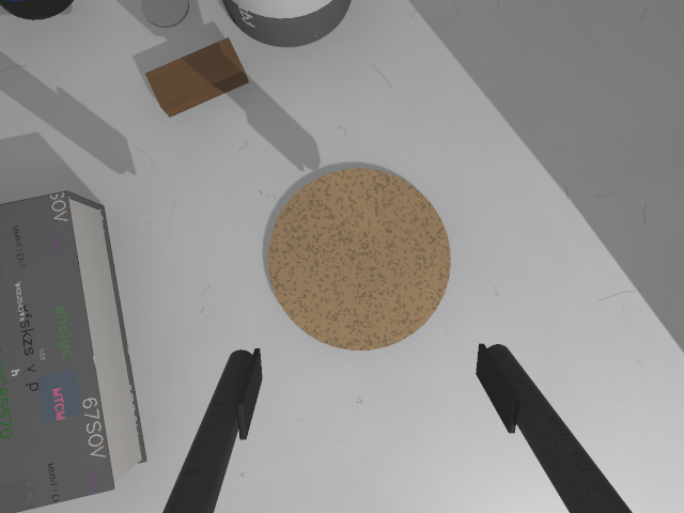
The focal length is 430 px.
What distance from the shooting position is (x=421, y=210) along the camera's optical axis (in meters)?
0.228

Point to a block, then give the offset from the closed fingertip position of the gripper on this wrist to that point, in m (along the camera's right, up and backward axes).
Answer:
[197, 77], offset (-0.085, 0.129, -0.080)

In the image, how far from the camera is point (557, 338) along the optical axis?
226 mm

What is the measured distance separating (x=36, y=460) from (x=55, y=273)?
0.080 meters

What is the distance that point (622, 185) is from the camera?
0.236 metres

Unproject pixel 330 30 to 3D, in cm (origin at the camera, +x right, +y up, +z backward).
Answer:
(-0.6, 12.5, -23.5)

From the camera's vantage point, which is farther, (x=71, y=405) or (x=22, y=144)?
(x=22, y=144)

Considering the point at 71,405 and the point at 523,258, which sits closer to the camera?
the point at 71,405

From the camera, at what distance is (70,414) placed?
185 millimetres

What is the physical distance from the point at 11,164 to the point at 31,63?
58 millimetres

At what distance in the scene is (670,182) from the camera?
237 millimetres

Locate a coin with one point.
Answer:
[165, 12]

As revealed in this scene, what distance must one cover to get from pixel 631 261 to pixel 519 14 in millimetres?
153

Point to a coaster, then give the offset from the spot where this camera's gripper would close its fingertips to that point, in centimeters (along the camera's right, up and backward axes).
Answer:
(359,259), offset (0.0, 3.4, -8.1)

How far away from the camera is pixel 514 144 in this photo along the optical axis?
23.7cm

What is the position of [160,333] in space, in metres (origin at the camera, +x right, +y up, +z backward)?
(-0.094, -0.040, -0.222)

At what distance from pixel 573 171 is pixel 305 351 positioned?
0.177 meters

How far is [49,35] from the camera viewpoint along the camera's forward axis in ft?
0.780

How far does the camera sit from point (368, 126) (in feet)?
0.775
